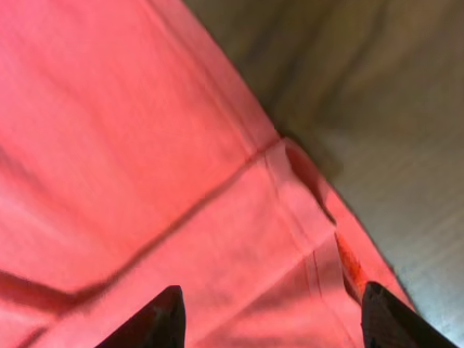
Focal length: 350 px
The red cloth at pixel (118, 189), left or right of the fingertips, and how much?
85 mm left.
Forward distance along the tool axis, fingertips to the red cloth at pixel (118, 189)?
103 mm.
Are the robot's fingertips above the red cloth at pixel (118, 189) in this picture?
No.
